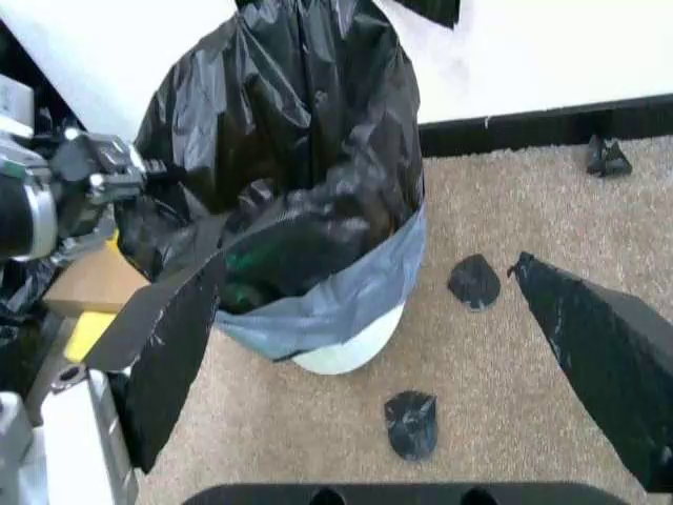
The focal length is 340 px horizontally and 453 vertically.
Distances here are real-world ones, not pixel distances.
dist the spot at <544, 198> to the spot at <444, 321> - 20.6 centimeters
camera depth of the spot at <437, 69> - 49.5 centimeters
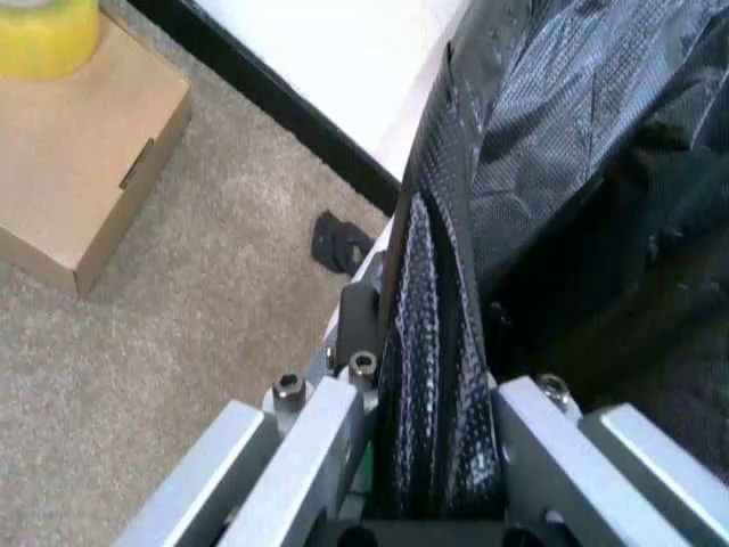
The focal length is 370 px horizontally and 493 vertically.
dist the spot at <100, 213> to the garbage bag near <439, 329> - 32.4 centimeters
camera depth of the garbage bag near <439, 329> - 8.7 centimeters
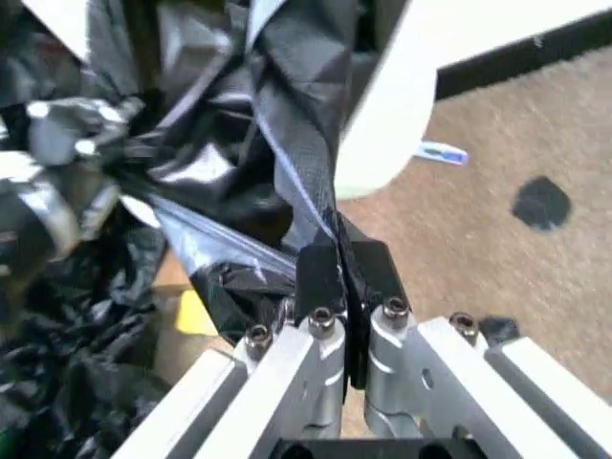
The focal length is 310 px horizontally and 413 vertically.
dist the spot at <591, 275> to the spot at <574, 292> - 2.5 centimeters
camera depth of the spot at <156, 242> - 67.7 centimeters
